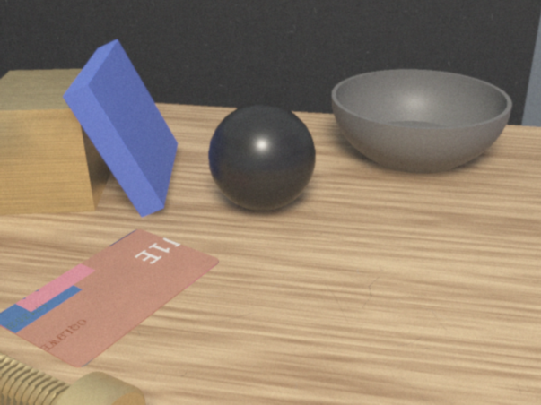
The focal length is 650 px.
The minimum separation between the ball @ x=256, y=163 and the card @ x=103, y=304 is 3.4cm.
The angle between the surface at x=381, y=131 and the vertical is 5°.
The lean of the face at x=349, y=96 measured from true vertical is 14°.
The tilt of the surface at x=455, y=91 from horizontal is 75°.
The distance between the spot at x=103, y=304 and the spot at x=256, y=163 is 9.6cm.
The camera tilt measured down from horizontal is 29°.
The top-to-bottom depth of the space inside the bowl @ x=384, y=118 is 3.1cm.
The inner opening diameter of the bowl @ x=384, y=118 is 10.3cm.
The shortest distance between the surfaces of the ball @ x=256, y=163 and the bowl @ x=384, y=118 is 3.4cm.
